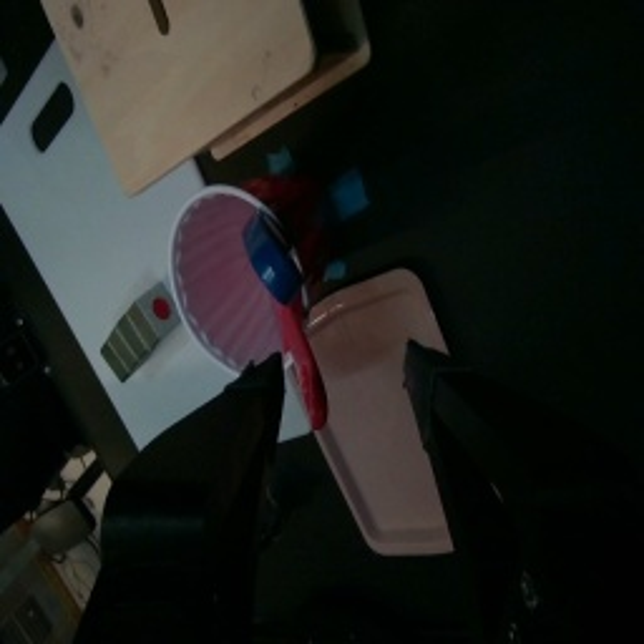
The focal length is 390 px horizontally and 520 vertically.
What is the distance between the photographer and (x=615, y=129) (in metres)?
0.234

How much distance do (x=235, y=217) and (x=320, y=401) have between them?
0.486 ft

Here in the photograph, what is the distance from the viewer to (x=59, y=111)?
372 mm

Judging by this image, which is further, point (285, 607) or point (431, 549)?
point (285, 607)

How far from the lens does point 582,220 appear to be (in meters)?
0.255

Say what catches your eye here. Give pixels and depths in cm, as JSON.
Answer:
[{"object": "lit pink tray", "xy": [378, 459], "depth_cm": 38.1}]

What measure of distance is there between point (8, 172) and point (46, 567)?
73.93 inches

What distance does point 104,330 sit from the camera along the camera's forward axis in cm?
45.7

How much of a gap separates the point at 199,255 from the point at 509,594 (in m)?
0.240

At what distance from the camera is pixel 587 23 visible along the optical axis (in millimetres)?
223

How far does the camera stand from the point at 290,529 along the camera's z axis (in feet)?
1.514

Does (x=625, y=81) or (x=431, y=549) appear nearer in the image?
(x=625, y=81)

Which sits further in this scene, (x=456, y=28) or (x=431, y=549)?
(x=431, y=549)

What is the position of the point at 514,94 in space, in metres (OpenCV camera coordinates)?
(0.120, -0.108, 0.245)

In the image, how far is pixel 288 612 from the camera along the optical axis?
521mm

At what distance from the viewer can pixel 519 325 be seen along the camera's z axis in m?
0.292

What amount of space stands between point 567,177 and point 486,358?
0.112 metres

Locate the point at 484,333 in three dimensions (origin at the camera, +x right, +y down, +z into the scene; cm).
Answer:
(12.3, 0.6, 30.3)
